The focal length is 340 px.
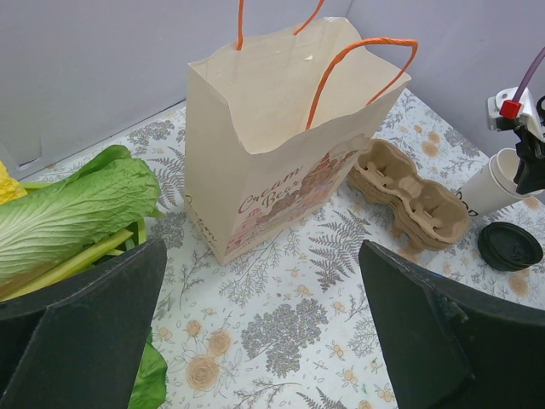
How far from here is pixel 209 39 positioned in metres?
0.570

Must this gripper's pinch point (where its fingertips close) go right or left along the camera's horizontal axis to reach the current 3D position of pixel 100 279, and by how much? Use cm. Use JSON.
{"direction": "left", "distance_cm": 4.6}

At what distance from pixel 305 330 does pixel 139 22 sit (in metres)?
0.486

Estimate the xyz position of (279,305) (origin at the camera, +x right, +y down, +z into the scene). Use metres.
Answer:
(0.020, 0.141, 0.481)

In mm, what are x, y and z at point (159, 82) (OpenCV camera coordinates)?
(-179, -211, 559)

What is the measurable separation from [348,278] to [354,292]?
0.024 metres

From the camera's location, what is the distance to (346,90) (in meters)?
0.393

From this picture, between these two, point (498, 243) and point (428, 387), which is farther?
point (498, 243)

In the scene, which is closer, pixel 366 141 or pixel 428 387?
pixel 428 387

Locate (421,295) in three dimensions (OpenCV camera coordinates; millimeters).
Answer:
(43, 24, 92)

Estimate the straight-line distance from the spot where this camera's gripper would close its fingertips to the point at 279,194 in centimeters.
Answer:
23.5

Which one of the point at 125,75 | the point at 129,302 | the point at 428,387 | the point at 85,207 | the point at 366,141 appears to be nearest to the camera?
the point at 428,387

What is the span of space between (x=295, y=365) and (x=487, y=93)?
2.230 ft

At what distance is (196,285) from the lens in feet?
1.538

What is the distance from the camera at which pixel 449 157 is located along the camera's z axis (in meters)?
0.707

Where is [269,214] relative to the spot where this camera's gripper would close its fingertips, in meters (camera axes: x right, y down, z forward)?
(0.006, -0.010, 0.265)

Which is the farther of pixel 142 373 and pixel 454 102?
pixel 454 102

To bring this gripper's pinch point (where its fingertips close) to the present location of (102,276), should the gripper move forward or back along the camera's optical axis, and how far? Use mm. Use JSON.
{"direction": "back", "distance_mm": 52}

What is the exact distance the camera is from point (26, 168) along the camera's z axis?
1.610 feet

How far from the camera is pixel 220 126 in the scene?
0.288 m

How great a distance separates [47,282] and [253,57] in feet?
1.043

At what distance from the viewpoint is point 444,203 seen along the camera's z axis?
1.836 feet

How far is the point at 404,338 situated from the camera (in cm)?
10.3

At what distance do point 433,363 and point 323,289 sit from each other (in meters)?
0.432

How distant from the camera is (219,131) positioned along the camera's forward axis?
293 mm

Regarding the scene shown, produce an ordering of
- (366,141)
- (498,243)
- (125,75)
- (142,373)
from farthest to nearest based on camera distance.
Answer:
1. (498,243)
2. (125,75)
3. (366,141)
4. (142,373)

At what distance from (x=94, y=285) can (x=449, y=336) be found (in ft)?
0.299
